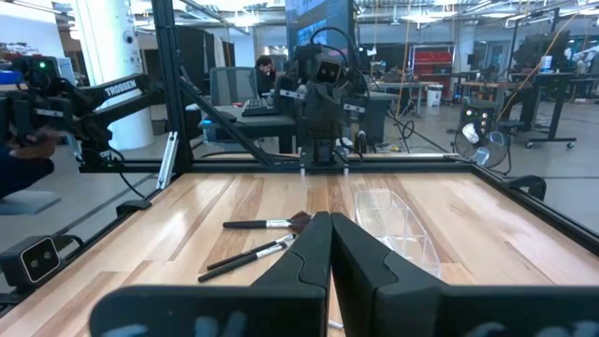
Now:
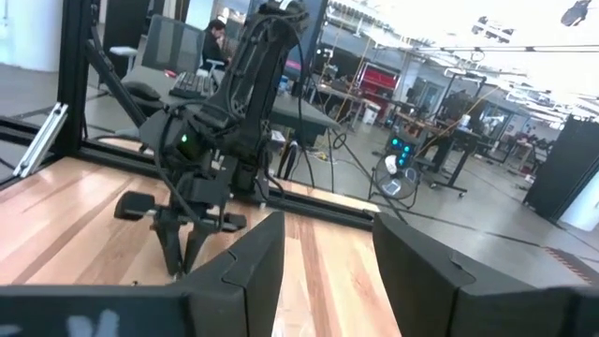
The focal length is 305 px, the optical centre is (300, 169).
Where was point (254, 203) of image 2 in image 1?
[338, 170]
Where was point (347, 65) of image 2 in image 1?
[394, 56]
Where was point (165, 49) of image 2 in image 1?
[227, 95]
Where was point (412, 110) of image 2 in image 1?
[478, 75]
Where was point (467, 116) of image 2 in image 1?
[547, 57]
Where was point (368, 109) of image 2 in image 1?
[429, 91]
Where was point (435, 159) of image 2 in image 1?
[523, 117]
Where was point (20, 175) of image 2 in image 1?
[160, 188]
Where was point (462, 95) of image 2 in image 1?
[534, 37]
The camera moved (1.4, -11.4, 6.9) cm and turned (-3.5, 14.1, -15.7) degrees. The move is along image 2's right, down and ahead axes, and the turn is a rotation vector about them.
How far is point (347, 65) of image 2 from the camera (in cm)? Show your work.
Match in image 1: (394, 56)
Lens distortion: small
With the camera's turn undone = (394, 56) rotated by (3.5, -14.1, 15.7) degrees = (346, 60)
Disparity in y = 60 - 65 = -5 px, too small to triangulate
Depth ~ 440.5 cm
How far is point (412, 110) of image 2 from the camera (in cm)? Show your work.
Match in image 1: (478, 75)
Lens distortion: small
With the camera's turn undone = (478, 75) rotated by (3.5, -14.1, 15.7) degrees = (410, 104)
Disparity in y = 104 - 110 = -6 px, too small to triangulate
Depth ~ 452.1 cm
